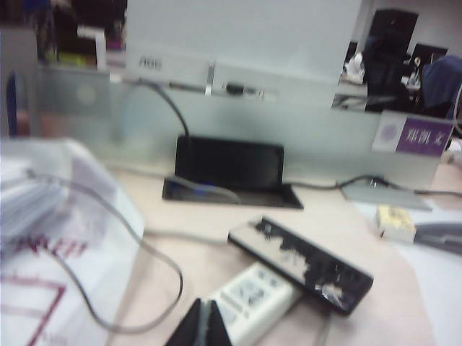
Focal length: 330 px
### How far in front of the tool tip does the power strip sit along the gripper's pointing direction, ignoring sideways offset?
Roughly 17.3cm ahead of the tips.

### Am I to the right of the power strip, meaning I should slide left? Reply YES or NO.
NO.

